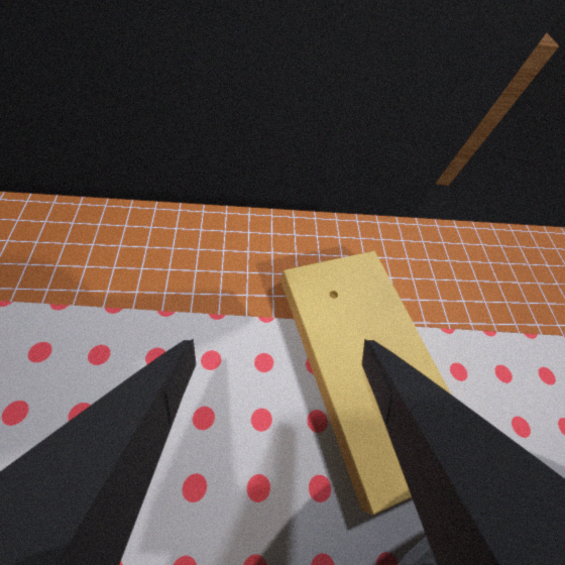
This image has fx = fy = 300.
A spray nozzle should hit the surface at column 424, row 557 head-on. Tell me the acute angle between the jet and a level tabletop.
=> 43°
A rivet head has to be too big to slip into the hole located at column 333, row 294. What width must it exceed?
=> 0.5 cm
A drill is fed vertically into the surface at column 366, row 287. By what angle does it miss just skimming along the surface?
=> 90°
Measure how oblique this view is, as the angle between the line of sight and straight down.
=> 30°
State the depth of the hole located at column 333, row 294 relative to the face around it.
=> 0.3 cm
